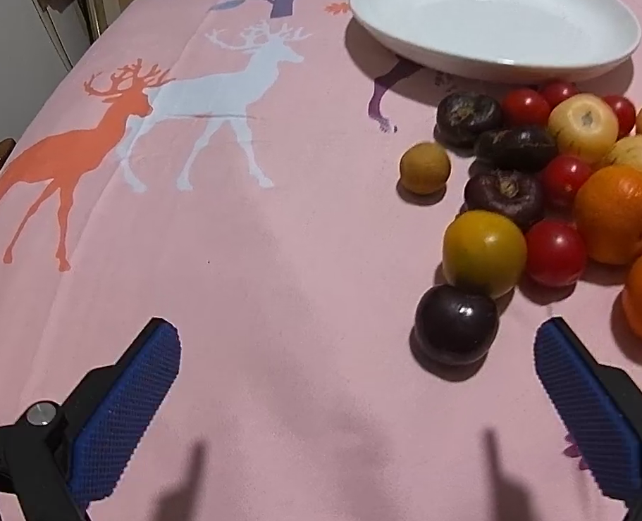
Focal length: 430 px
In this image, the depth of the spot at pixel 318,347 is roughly 182 millimeters.
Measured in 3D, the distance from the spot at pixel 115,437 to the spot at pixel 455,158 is 223 millimeters.
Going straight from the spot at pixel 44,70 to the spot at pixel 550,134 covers 1591 millimeters.
